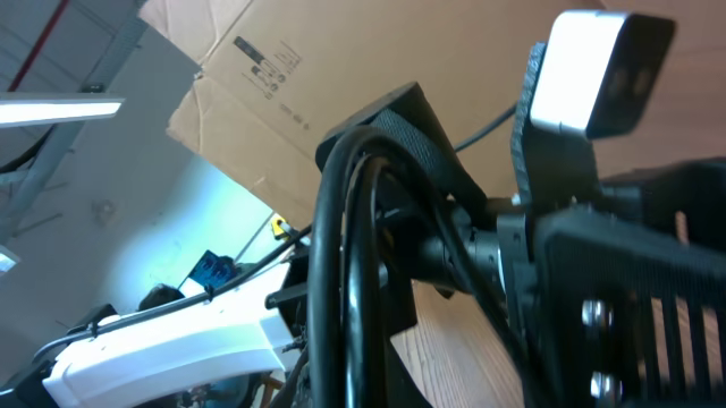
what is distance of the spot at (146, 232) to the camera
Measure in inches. 144.7 inches
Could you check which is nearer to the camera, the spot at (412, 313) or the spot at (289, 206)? The spot at (412, 313)
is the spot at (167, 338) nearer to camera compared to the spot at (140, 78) Yes
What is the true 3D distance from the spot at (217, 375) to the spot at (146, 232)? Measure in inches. 157.0 inches
